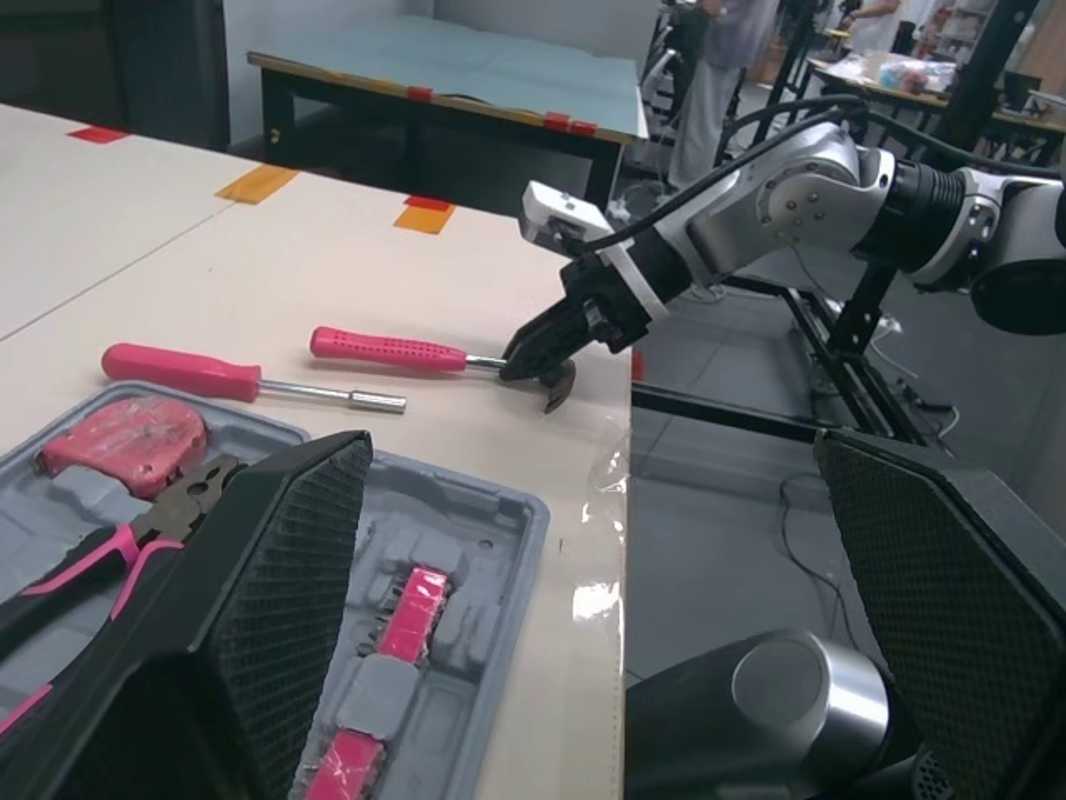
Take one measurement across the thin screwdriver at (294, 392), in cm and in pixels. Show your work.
True span ≈ 16.9 cm
Opposite edges: (104, 357), (404, 413)
Span in the image = √((404 - 104)² + (413 - 357)²) = 305 px
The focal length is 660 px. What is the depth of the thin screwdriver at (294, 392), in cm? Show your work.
Distance from the camera = focal length · true span / span in the image = 660 · 16.9 / 305 = 36.6 cm
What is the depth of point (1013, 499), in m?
0.070
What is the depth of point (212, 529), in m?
0.067
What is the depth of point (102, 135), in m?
0.707
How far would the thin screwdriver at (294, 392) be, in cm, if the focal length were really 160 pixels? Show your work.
Distance from the camera = focal length · true span / span in the image = 160 · 16.9 / 305 = 8.9 cm
